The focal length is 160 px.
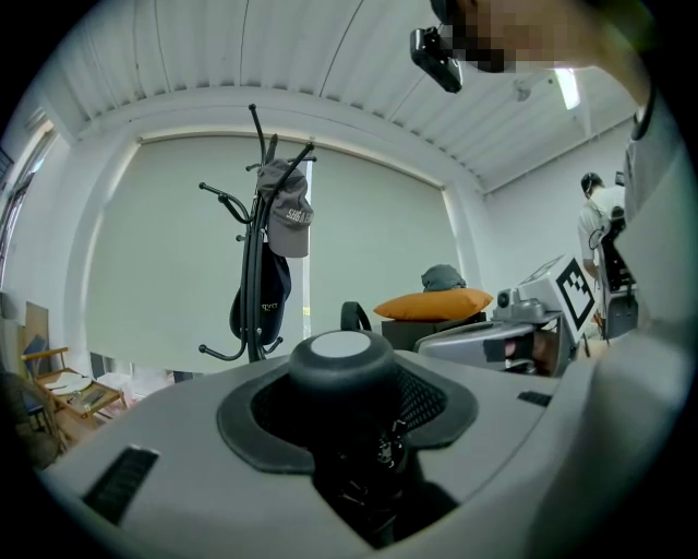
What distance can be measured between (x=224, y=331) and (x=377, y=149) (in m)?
2.037

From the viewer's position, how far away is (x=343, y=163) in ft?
4.446

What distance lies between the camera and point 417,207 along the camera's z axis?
1.624 meters

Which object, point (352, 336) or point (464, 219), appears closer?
point (352, 336)

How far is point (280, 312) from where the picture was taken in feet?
1.288

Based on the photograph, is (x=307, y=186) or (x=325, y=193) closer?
(x=307, y=186)

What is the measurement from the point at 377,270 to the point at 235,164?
1.400 meters

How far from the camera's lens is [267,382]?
0.067 meters

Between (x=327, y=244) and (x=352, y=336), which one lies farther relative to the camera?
(x=327, y=244)

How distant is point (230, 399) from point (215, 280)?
1065mm

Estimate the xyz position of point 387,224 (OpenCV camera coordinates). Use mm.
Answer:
(357, -463, 1398)

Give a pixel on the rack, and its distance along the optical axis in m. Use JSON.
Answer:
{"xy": [259, 274], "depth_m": 0.365}

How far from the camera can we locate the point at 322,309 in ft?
3.402

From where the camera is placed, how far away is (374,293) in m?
1.208

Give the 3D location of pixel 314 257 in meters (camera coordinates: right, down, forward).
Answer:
(-0.221, -0.130, 1.088)

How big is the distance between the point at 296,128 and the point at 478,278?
240.9 cm

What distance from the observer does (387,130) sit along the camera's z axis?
1359mm

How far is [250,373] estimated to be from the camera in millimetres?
71
